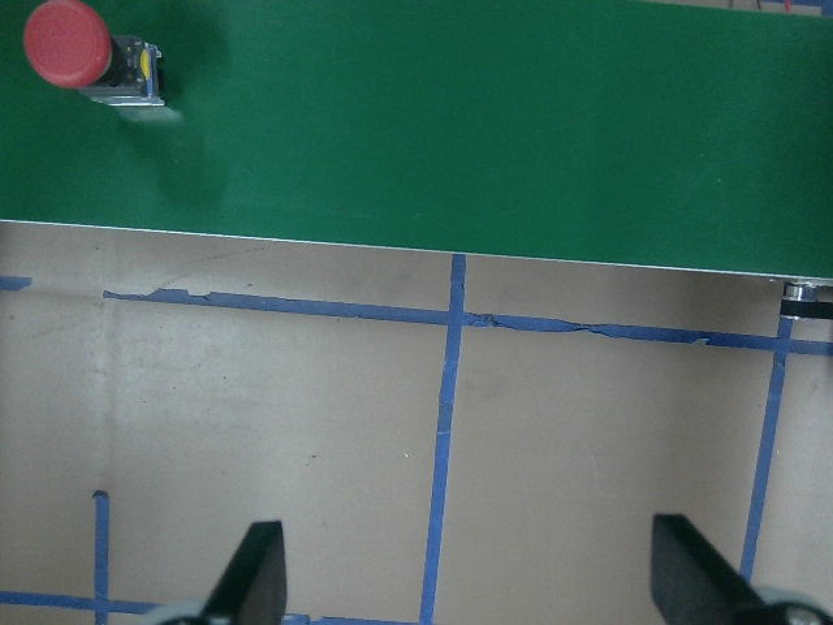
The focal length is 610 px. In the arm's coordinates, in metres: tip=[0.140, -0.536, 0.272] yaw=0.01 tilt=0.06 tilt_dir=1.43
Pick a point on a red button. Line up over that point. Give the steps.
Red button: at (68, 44)
Where the gripper would land: (433, 373)
Error right in the picture ~ -0.177 m
Error up in the picture ~ 0.184 m
Picture right, in the arm's axes = (cos(yaw), sin(yaw)) = (cos(0.01), sin(0.01)) = (1.000, 0.010)
Picture up, in the arm's axes = (-sin(yaw), cos(yaw)) = (-0.010, 1.000)
Move = error right * picture right + error up * picture up = -0.177 * (1.000, 0.010) + 0.184 * (-0.010, 1.000) = (-0.179, 0.182) m
Goal = tip + move = (0.140, -0.536) + (-0.179, 0.182) = (-0.039, -0.354) m
Distance to move = sqrt((-0.179)**2 + 0.182**2) = 0.255 m
Already lined up (within 0.02 m)? 0.255 >= 0.02, so no
